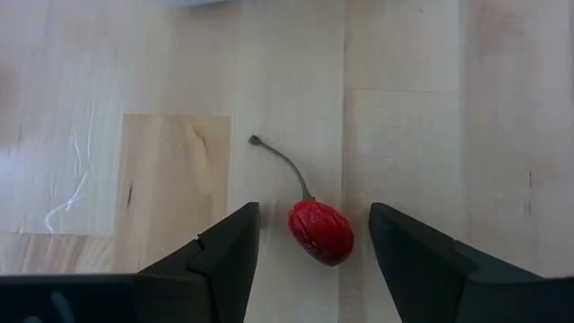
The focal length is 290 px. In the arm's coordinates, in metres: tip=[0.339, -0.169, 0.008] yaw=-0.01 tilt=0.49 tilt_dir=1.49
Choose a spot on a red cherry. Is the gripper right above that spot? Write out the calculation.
Red cherry: at (320, 232)
Where the gripper would land: (316, 215)
Gap right in the image ~ 0.000 m
Gap up in the image ~ -0.006 m
Image right, in the arm's axes = (cos(yaw), sin(yaw)) = (cos(-0.01), sin(-0.01)) = (1.000, -0.010)
Image up, in the arm's axes = (-sin(yaw), cos(yaw)) = (0.010, 1.000)
Move = gap right * image right + gap up * image up = 0.000 * (1.000, -0.010) + (-0.006) * (0.010, 1.000) = (0.000, -0.006) m
Target = tip + move = (0.339, -0.169) + (0.000, -0.006) = (0.339, -0.175) m
Length of the move = sqrt(0.000**2 + (-0.006)**2) = 0.006 m
Lined up (within 0.02 m)? 0.006 < 0.02, so yes
